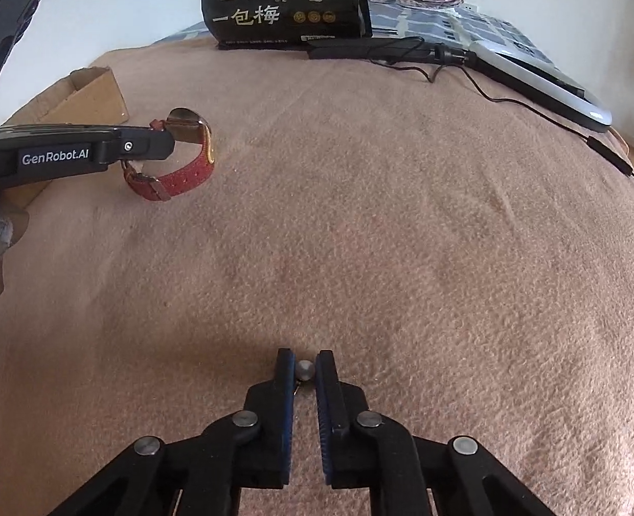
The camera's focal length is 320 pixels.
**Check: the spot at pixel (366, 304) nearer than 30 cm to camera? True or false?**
True.

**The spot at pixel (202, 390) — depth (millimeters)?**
118 mm.

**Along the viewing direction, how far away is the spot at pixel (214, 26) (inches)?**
14.1 in.

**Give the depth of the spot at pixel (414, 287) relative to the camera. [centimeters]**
14.4 cm.

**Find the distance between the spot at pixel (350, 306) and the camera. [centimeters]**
13.9 cm.

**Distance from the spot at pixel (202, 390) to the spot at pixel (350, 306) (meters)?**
0.075 m.

